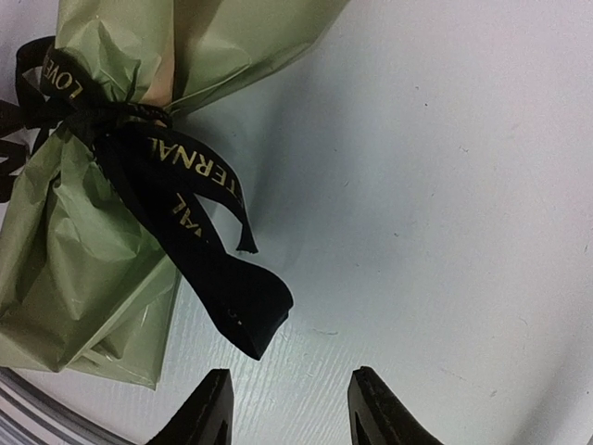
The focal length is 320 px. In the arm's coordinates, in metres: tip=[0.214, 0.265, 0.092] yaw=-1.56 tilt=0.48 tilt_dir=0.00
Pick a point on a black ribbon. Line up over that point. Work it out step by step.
Black ribbon: pixel (157, 167)
Spot straight below the gripper: (293, 309)
Gap right in the image ≈ -0.059 m
Gap up in the image ≈ 0.077 m
Image right, in the arm's axes = (cos(yaw), sin(yaw)) = (cos(-1.56), sin(-1.56)) = (0.011, -1.000)
Image up, in the arm's axes = (-sin(yaw), cos(yaw)) = (1.000, 0.011)
Move = gap right * image right + gap up * image up = -0.059 * (0.011, -1.000) + 0.077 * (1.000, 0.011) = (0.076, 0.060) m
New position = tip + move = (0.214, 0.265) + (0.076, 0.060) = (0.290, 0.325) m
Length of the move = sqrt(0.076^2 + 0.060^2) = 0.097 m
Lined up to begin with (within 0.02 m)? 0.097 >= 0.02, so no
